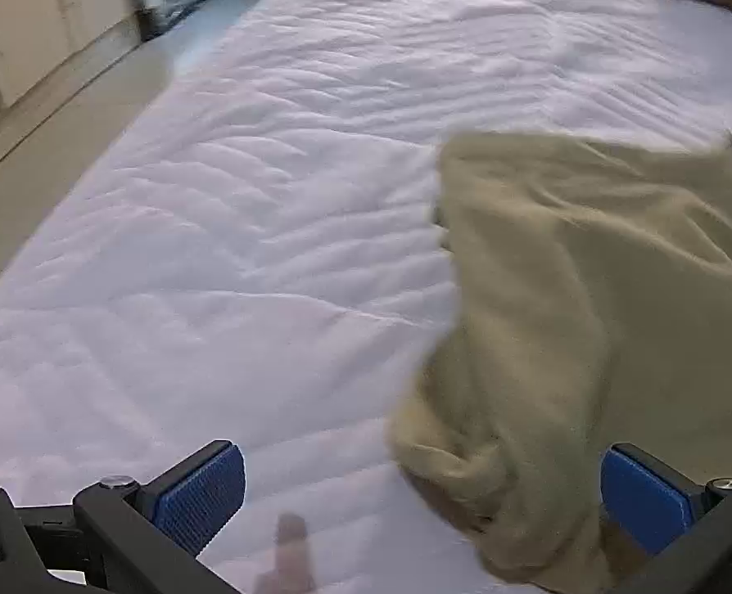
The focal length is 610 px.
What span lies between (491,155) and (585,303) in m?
0.093

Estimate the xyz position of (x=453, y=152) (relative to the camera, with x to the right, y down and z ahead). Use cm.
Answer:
(3.7, -6.3, 26.0)

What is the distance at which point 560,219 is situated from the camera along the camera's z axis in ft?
0.682

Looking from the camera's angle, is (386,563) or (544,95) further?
(544,95)

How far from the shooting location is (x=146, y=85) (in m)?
1.715

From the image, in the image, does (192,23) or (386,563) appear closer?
(386,563)

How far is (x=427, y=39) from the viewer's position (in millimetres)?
451

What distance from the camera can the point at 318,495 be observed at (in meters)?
0.201

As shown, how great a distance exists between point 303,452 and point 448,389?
2.27 inches

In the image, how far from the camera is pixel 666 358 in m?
0.180

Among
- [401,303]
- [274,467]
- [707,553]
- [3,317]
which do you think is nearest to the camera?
[707,553]

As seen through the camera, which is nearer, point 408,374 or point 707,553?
point 707,553

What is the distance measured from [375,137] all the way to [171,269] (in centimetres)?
14.0

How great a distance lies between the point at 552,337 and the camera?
18.3cm

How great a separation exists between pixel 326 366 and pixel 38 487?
0.433 feet

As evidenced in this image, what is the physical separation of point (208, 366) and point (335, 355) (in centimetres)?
5.3

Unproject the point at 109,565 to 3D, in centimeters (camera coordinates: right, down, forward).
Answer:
(-3.9, 3.9, 8.0)

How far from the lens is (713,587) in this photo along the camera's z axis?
66 millimetres

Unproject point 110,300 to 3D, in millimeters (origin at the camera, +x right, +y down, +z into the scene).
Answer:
(-128, 2, 290)

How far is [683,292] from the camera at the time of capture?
18.7 cm

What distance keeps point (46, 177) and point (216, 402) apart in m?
1.442

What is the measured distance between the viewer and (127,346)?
265 millimetres

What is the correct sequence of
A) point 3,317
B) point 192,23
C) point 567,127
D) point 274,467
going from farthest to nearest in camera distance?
point 192,23
point 567,127
point 3,317
point 274,467
